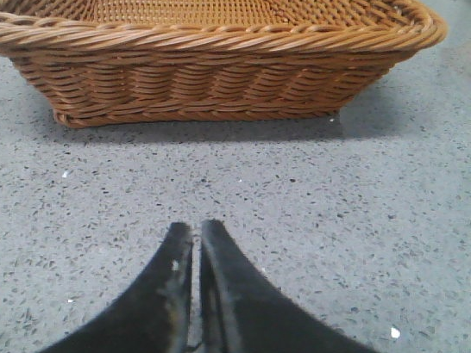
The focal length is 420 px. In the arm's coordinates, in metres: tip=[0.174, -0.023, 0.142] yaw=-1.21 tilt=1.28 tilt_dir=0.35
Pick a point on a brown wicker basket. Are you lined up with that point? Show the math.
Brown wicker basket: at (204, 75)
Where the gripper would land if lowered vertically: (184, 346)
Error right in the picture: about 0.005 m
Error up in the picture: about 0.121 m
Picture right, in the arm's axes = (cos(yaw), sin(yaw)) = (cos(-1.21), sin(-1.21)) = (0.353, -0.936)
Picture up, in the arm's axes = (-sin(yaw), cos(yaw)) = (0.936, 0.353)
Move = error right * picture right + error up * picture up = 0.005 * (0.353, -0.936) + 0.121 * (0.936, 0.353) = (0.115, 0.038) m
Target = tip + move = (0.174, -0.023) + (0.115, 0.038) = (0.289, 0.015) m
Length of the move = sqrt(0.115^2 + 0.038^2) = 0.121 m
Lined up (within 0.02 m)? 0.121 >= 0.02, so no
